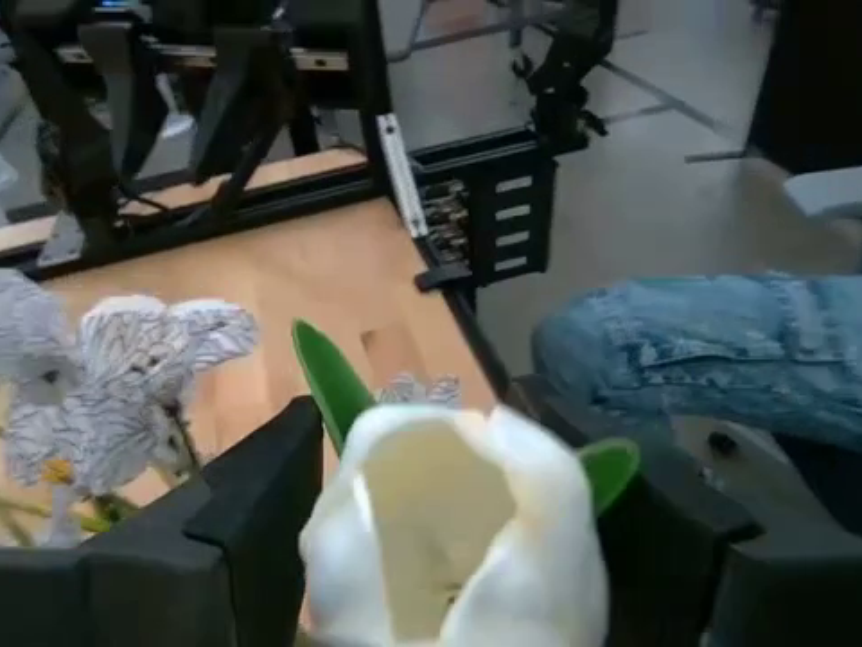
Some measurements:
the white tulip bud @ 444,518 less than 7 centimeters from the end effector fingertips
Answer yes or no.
yes
